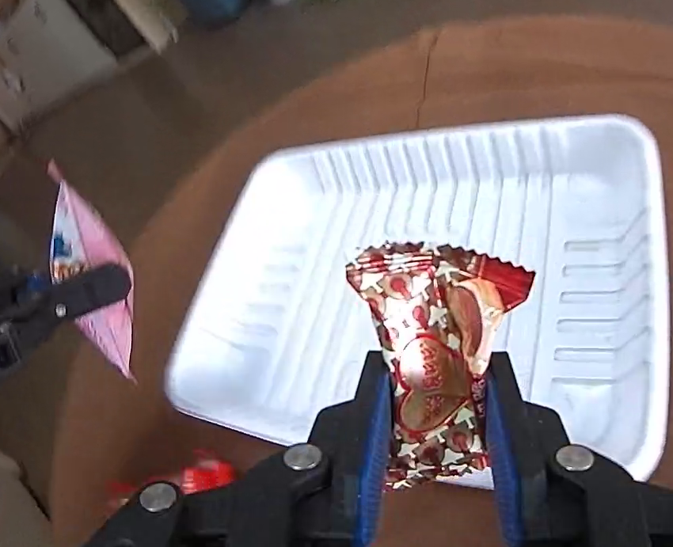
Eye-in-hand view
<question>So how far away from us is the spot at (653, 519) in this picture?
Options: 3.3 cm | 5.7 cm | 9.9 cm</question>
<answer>5.7 cm</answer>
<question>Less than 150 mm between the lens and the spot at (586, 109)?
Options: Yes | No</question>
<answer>No</answer>
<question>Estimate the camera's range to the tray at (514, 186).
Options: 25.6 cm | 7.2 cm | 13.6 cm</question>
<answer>25.6 cm</answer>
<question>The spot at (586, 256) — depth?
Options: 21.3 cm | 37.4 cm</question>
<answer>21.3 cm</answer>
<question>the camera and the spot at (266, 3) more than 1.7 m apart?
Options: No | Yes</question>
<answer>Yes</answer>
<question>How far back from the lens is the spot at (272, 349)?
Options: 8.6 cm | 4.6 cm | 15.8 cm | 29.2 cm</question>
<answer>29.2 cm</answer>
